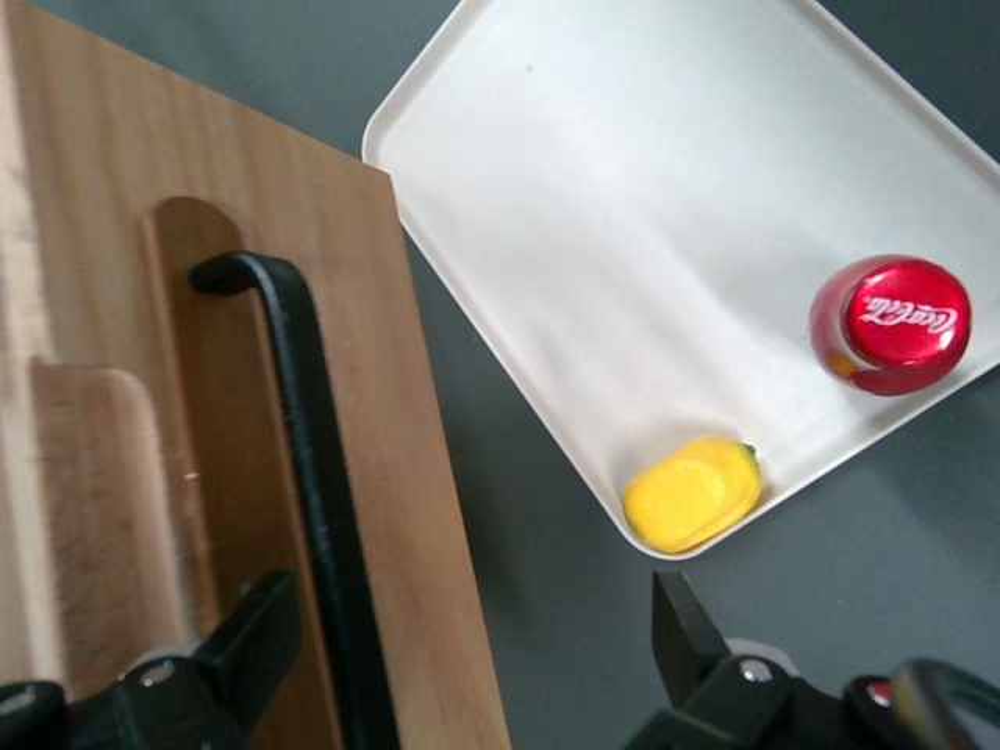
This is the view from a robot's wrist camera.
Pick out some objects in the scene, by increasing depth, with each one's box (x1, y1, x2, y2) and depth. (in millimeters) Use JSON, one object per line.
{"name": "wooden cabinet", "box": [0, 0, 509, 750], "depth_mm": 134}
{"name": "red Coca-Cola bottle", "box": [809, 255, 972, 395], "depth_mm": 232}
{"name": "white tray", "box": [362, 0, 1000, 559], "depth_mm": 372}

